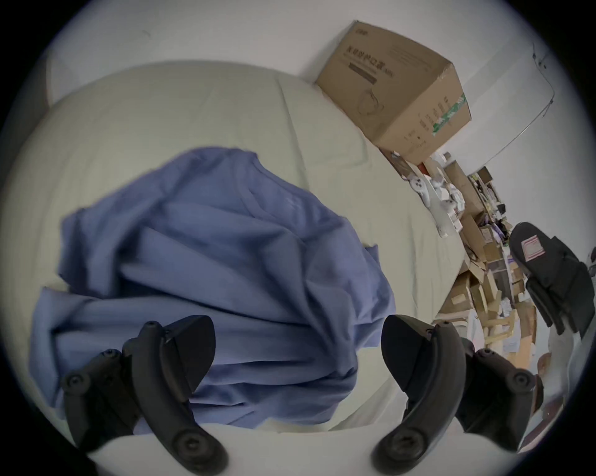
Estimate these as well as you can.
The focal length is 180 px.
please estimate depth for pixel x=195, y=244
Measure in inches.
around 6.9 inches
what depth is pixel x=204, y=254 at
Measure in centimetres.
around 17.6 centimetres
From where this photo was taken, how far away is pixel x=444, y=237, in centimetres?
around 54.9 centimetres
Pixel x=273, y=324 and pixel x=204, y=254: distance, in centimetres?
around 10.6 centimetres
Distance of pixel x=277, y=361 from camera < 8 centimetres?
no
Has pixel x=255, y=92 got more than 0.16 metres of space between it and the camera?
yes
